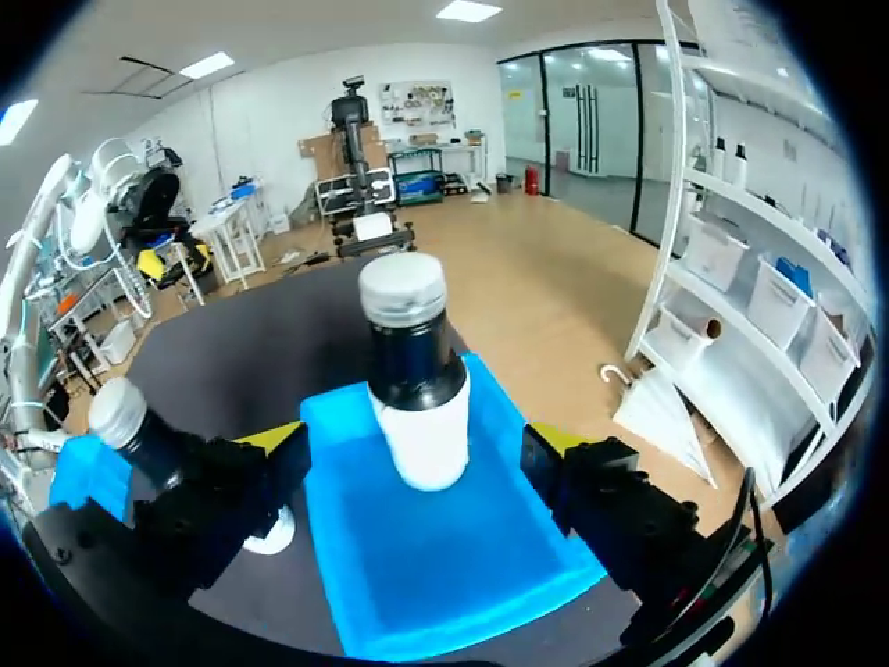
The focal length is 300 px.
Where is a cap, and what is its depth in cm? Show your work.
Location: (403, 288)
Opposite edges: (359, 295), (445, 285)
Span in the image = √((445 - 359)² + (295 - 285)²) = 87 px
Actual span ≈ 3.9 cm
Depth = focal length · actual span / span in the image = 300 · 3.9 / 87 = 13.4 cm
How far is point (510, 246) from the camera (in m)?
2.446
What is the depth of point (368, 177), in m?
2.183
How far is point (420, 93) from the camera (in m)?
3.274
